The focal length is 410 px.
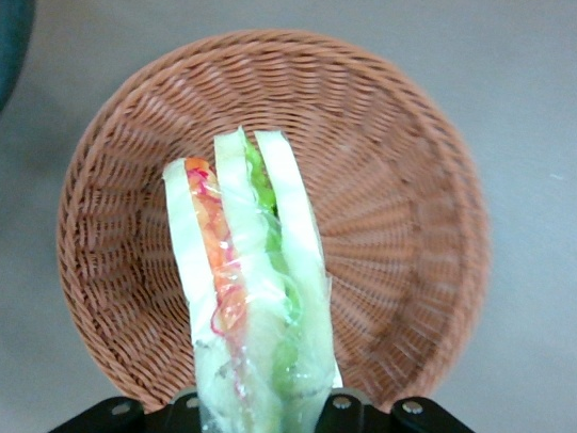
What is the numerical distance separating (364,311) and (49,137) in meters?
0.287

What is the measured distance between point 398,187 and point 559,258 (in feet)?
0.465

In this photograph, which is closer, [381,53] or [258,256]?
[258,256]

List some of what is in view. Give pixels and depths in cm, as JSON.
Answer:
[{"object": "basket", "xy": [401, 220], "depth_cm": 30.8}, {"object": "sandwich", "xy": [249, 284], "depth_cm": 13.5}]

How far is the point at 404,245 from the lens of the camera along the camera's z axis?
309 millimetres

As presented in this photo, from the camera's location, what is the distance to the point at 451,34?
30.7 centimetres

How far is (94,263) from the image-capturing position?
1.005 ft

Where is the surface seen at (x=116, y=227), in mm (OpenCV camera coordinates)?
(-129, 9, 318)

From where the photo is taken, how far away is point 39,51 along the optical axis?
338mm

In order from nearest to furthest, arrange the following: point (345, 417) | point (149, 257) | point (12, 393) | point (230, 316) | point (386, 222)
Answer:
point (345, 417)
point (230, 316)
point (386, 222)
point (149, 257)
point (12, 393)

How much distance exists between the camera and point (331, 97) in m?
0.294

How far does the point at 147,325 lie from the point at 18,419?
16.6cm

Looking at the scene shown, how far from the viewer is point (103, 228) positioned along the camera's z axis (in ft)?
1.018

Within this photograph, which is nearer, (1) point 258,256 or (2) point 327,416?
(2) point 327,416

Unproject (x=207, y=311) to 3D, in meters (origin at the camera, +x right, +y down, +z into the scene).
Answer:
(-0.026, 0.030, 0.132)

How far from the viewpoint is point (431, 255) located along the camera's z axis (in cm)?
29.3

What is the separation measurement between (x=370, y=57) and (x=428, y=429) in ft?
0.728

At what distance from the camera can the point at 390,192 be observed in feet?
1.010
